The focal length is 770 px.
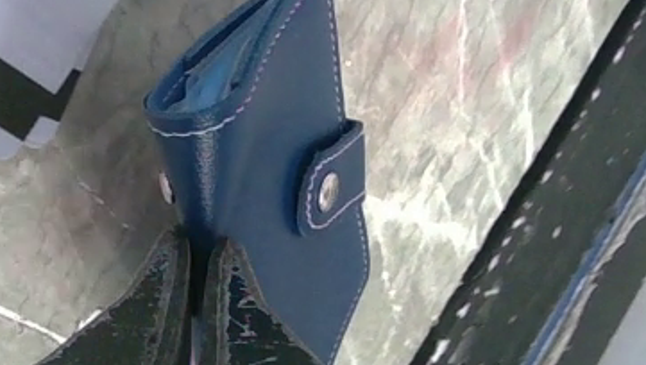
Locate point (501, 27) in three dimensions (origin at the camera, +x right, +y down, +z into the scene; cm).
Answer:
(6.2, -5.5, 28.1)

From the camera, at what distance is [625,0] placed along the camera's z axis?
329mm

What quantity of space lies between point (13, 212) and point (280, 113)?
0.072 metres

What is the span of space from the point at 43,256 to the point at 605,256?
0.266 metres

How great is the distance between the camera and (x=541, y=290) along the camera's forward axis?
344mm

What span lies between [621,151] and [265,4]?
247 mm

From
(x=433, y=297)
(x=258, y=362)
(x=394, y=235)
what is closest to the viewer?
(x=258, y=362)

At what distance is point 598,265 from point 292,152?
0.779 feet

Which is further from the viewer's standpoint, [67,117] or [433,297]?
[433,297]

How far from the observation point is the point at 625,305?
0.393m

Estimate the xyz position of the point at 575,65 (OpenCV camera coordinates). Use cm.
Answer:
(9.9, -4.7, 31.7)

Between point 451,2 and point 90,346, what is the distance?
0.201 metres

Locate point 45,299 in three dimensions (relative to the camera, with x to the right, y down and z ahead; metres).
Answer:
(-0.071, 0.030, 0.191)

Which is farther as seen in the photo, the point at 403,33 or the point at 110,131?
the point at 403,33

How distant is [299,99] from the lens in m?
0.166

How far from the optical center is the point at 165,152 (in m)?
0.128

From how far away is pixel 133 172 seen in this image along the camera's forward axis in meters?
0.198

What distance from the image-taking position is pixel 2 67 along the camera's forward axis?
0.522ft

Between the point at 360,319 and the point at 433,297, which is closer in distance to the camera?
the point at 360,319

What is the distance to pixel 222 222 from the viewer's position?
139 millimetres

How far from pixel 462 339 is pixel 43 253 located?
0.609 ft

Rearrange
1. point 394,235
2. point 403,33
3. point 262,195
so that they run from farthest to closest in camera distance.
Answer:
point 394,235, point 403,33, point 262,195

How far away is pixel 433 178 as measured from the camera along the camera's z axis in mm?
279
